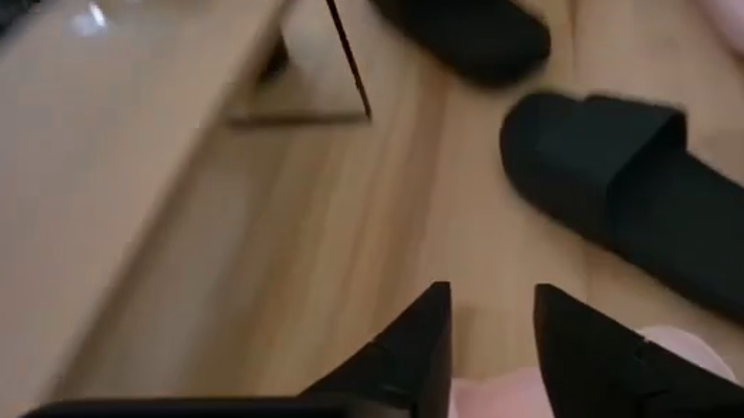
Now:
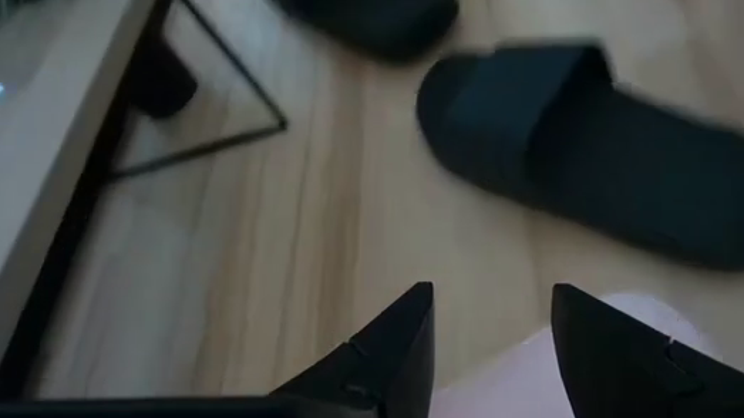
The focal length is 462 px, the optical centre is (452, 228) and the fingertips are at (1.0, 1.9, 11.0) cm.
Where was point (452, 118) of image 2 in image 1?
[540, 150]
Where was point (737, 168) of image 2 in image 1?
out of view
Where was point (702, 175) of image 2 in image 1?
out of view
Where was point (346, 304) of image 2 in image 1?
[403, 293]
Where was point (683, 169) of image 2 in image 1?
[739, 237]
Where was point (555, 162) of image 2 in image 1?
[626, 208]
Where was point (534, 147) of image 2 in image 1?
[611, 191]
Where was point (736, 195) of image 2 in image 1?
out of view
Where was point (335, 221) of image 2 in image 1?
[403, 216]
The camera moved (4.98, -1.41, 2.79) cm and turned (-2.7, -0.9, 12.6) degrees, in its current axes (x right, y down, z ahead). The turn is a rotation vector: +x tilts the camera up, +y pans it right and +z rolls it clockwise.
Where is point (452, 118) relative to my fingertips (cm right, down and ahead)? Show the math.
Match in image 1: (540, 150)
Lens distortion: small
Without the rotation = (540, 150) rotated by (2.7, 0.9, -12.6) degrees = (527, 109)
Shift in x = 527 - 452 = 75 px
Pixels from centre = 527 - 452 = 75 px
Depth = (focal length * move right - pixels from centre * move ahead) / shift = (462 * 4.98 - 75 * 2.79) / 75 = (2300.76 - 209.25) / 75 = 2091.51 / 75 = 27.9 cm
Right of the camera = (x - centre x) * depth / focal length = (452 - 452) * 27.9 / 462 = 0.0 cm
Down from the camera = (y - centre y) * depth / focal length = (118 - 228) * 27.9 / 462 = -6.6 cm
From the fingertips = (right, down, depth) - fingertips = (0.0, -6.6, 27.9) - (1.0, 1.9, 11.0) = (-1.0, -8.5, 16.9) cm
Would closing now pinch that exact spot? no
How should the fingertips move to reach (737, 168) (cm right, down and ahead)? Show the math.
Match in image 1: out of view, so can't triangulate
Depth ≈ 23.3 cm
Right of the camera = (x - centre x) * depth / focal length = (737 - 452) * 23.3 / 462 = 14.4 cm
Down from the camera = (y - centre y) * depth / focal length = (168 - 228) * 23.3 / 462 = -3.0 cm
From the fingertips = (right, down, depth) - fingertips = (14.4, -3.0, 23.3) - (1.0, 1.9, 11.0) = (13.4, -4.9, 12.3) cm
Would closing now pinch that exact spot? no
